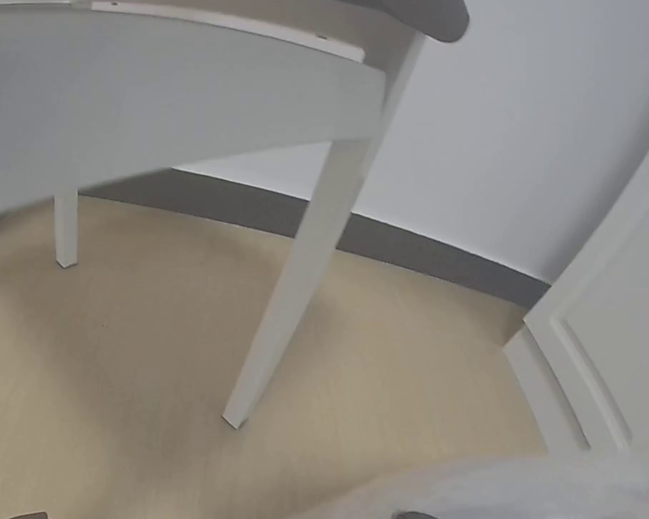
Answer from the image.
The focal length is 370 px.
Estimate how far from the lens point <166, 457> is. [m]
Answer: 0.332 meters
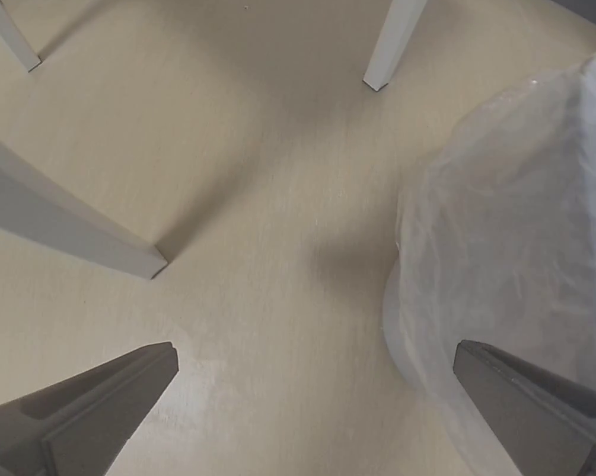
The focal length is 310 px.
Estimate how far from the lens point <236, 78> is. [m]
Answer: 0.337 meters
